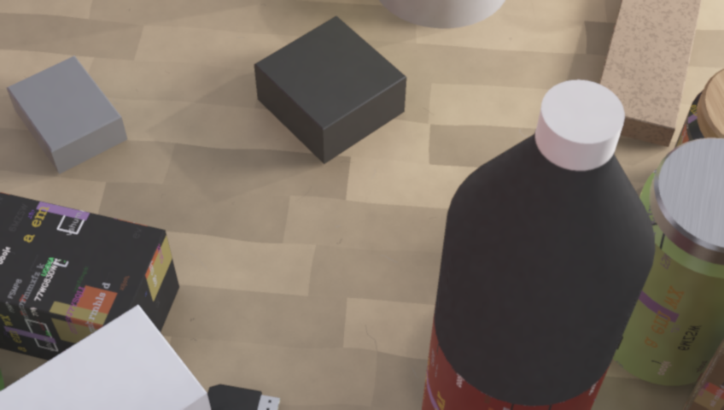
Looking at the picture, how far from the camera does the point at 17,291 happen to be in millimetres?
627

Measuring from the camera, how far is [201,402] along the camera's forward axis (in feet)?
1.87

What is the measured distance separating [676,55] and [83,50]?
1.467ft

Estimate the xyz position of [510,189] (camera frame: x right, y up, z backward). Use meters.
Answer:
(0.058, 0.006, -0.421)

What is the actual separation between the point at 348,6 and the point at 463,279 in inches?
18.01

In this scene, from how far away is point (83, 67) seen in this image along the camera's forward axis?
0.78 meters

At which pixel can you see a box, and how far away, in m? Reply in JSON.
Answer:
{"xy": [330, 88], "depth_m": 0.757}

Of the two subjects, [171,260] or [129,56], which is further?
[129,56]

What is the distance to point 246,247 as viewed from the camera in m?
0.73

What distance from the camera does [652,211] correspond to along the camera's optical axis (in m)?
0.58

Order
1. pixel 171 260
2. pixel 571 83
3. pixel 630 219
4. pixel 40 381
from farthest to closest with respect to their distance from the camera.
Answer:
pixel 171 260 > pixel 40 381 > pixel 630 219 > pixel 571 83

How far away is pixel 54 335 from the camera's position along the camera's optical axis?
0.64 m

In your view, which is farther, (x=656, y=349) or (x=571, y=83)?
(x=656, y=349)

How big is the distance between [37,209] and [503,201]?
1.135ft

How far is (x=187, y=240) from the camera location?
2.396ft

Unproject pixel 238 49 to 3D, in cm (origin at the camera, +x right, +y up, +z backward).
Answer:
(-9.5, 12.0, -83.2)

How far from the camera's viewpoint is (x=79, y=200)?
748 mm

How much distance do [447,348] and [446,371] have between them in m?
0.02
